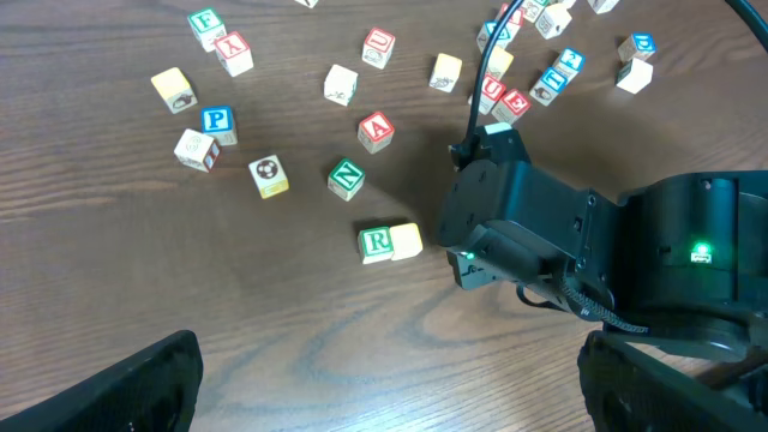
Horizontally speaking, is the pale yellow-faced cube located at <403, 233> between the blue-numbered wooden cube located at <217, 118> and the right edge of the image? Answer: Yes
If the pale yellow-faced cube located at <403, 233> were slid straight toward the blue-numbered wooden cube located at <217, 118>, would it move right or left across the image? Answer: Left
